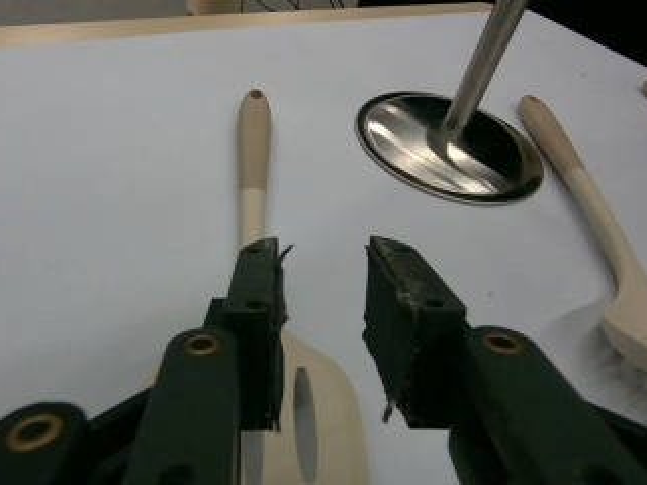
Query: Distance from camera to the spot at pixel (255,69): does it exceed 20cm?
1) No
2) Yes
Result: 2)
